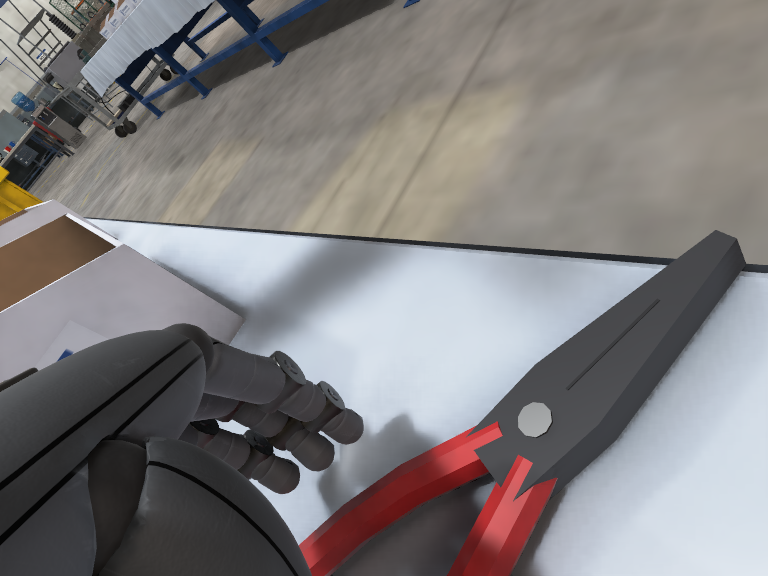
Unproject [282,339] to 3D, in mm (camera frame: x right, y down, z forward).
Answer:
(-53, 27, 271)

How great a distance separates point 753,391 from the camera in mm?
124

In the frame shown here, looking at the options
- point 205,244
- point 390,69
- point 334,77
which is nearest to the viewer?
point 205,244

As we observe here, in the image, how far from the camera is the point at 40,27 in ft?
45.962

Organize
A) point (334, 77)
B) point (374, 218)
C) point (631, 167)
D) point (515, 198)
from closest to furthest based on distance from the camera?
point (631, 167) < point (515, 198) < point (374, 218) < point (334, 77)

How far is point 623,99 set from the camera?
1.284 m

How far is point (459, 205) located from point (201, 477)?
144.9 cm

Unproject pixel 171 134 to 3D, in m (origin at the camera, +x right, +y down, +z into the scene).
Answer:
(-2.034, -1.469, 4.933)

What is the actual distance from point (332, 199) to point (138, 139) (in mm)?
5120

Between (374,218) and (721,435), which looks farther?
(374,218)

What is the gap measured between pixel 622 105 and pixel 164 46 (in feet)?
14.745

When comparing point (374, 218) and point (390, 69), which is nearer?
point (374, 218)

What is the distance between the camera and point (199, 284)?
1.271ft

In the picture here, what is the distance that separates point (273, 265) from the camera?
325 millimetres

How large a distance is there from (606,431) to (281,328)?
0.605 ft

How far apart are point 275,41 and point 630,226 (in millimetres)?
3912

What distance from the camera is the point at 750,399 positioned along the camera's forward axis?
0.123 metres

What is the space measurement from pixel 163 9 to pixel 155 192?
1.305m

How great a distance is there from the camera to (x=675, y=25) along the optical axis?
4.290ft

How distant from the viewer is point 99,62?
5117 mm

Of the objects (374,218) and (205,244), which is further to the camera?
(374,218)

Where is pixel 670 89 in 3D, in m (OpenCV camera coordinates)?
(0.669, -0.463, 1.203)

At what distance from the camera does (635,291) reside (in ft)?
0.469
